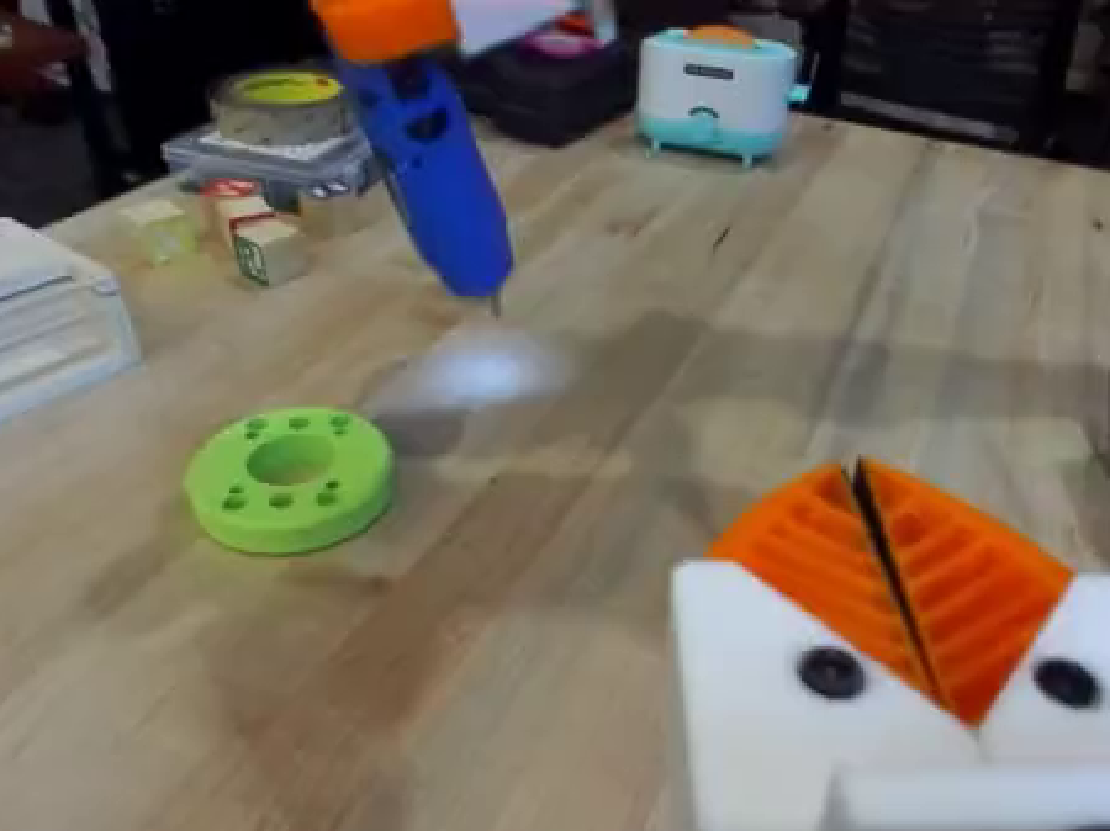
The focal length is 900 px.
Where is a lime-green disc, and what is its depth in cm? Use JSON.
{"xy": [292, 477], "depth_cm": 42.1}
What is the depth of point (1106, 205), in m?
0.776
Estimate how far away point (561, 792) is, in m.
0.308
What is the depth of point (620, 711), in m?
0.335
